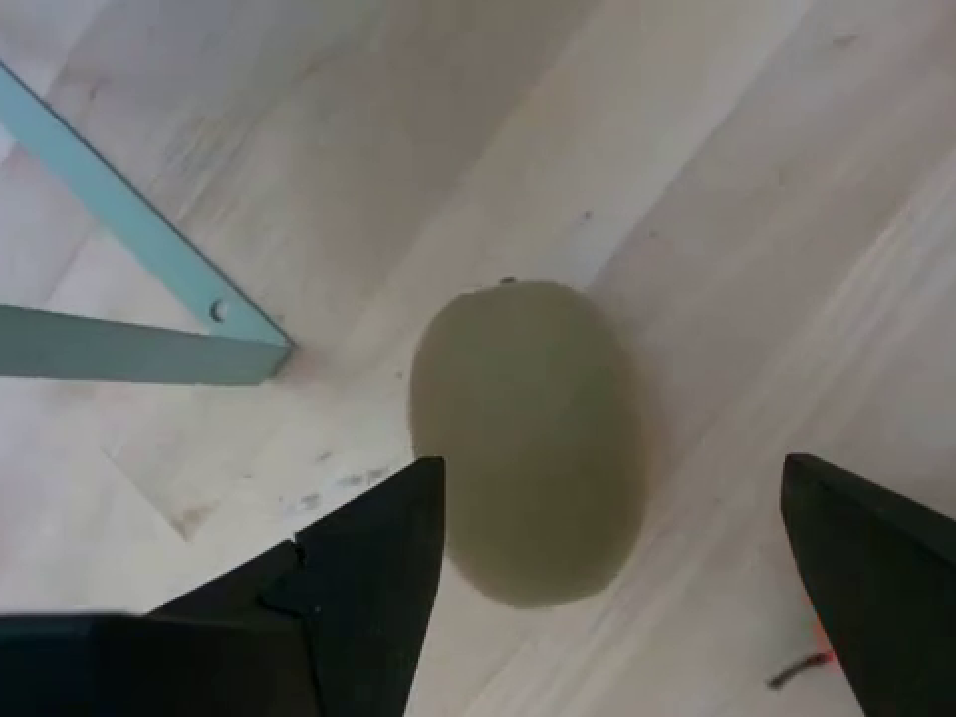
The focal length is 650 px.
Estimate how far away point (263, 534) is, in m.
0.191
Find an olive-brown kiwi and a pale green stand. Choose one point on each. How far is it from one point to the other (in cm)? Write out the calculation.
Olive-brown kiwi: pixel (524, 439), depth ≈ 15.2 cm
Pale green stand: pixel (88, 339), depth ≈ 12.2 cm
Gap in the image plane ≈ 8.5 cm
Depth gap = 15.2 - 12.2 = 3.0 cm
Straight-line distance = sqrt(gap in the image plane^2 + depth gap^2) = sqrt(8.5^2 + 3.0^2) = 9.0 cm
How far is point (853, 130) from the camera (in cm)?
15.4
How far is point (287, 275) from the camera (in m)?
0.190
